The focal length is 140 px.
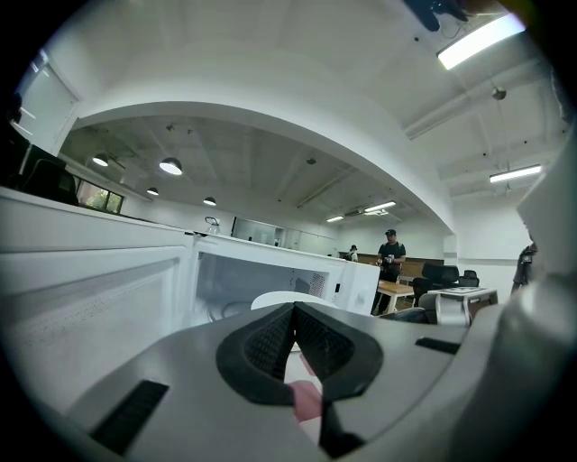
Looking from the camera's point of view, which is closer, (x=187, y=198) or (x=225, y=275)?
(x=225, y=275)

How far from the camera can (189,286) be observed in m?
0.202

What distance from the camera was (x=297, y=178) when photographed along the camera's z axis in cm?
428.0

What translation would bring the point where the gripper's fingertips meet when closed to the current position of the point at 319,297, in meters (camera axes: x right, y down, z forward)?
(0.064, 0.105, 0.204)

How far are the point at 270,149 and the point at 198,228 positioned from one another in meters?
4.051

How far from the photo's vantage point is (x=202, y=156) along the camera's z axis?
11.601 feet

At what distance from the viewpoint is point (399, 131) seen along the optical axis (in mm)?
1680

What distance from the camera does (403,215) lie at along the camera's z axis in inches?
159.92

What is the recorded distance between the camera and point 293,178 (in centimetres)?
431.9

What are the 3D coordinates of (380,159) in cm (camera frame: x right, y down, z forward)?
(113.5, -92.8, 140.0)

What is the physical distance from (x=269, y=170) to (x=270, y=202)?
1638 mm

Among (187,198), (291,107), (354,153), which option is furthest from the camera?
(187,198)

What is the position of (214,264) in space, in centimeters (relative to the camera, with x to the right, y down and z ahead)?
(-25.7, 10.7, 41.8)

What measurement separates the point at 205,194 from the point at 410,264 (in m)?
7.989

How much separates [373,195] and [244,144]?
4.166 m

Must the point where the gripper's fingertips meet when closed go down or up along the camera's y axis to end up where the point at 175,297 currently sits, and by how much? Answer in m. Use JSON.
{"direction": "down", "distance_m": 0.045}

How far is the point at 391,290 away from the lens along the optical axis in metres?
1.316

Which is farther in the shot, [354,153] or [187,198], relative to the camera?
[187,198]

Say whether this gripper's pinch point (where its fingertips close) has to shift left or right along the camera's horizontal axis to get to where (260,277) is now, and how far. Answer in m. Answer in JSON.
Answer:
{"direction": "left", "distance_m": 0.123}

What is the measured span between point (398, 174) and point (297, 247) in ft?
14.483

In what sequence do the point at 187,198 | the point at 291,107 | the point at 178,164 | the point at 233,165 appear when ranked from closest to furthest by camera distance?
the point at 291,107 → the point at 178,164 → the point at 233,165 → the point at 187,198

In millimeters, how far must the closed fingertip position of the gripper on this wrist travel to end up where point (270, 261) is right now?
154

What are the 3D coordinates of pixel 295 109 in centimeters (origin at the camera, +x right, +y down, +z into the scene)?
(5.0, -125.3, 109.9)

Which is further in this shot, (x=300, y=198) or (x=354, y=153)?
(x=300, y=198)

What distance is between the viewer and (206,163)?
12.876ft

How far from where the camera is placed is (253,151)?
10.785 ft

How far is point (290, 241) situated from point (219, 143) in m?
4.123
